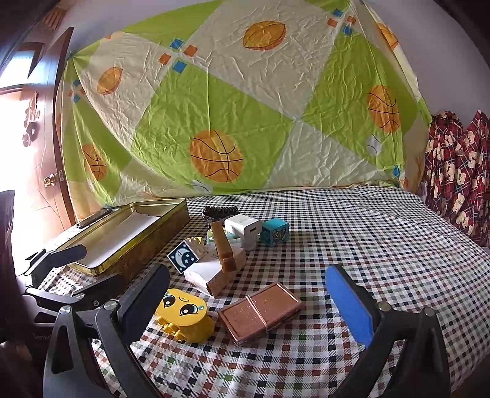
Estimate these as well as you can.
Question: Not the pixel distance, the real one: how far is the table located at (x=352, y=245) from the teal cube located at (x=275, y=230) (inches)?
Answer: approx. 5.0 in

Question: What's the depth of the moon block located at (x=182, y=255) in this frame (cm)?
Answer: approx. 22.8 cm

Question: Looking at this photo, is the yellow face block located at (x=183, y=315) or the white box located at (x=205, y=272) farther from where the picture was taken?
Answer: the white box

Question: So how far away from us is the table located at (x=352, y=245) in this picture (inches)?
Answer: approx. 10.3 in

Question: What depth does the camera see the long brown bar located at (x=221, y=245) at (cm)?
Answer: approx. 21.5 cm

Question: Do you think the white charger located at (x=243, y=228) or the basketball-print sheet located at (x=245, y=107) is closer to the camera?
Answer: the white charger

